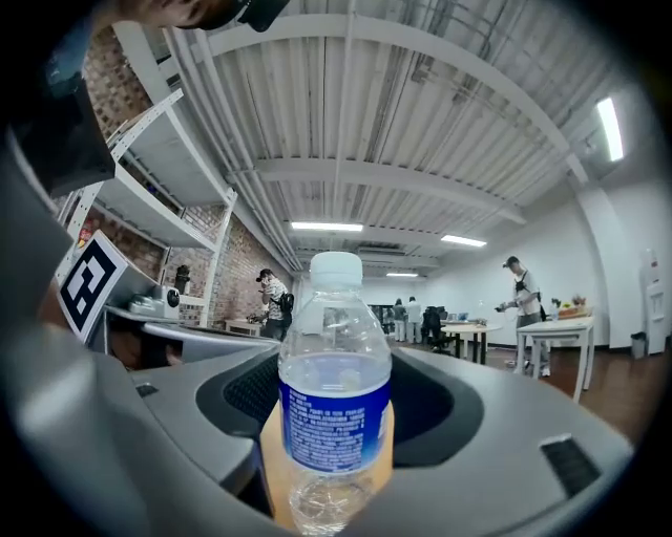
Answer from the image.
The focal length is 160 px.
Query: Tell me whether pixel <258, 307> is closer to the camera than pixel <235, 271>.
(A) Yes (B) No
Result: B
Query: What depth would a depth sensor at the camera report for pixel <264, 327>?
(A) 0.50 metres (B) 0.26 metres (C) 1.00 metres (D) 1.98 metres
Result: D
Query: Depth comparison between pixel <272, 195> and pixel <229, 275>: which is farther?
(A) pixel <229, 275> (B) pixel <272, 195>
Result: B
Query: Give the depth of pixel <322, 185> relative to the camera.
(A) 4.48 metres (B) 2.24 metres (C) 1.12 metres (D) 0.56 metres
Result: B
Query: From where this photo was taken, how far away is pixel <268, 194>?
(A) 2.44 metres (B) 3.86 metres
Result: A
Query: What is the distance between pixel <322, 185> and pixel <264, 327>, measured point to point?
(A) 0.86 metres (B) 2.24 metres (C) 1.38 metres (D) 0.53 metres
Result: B
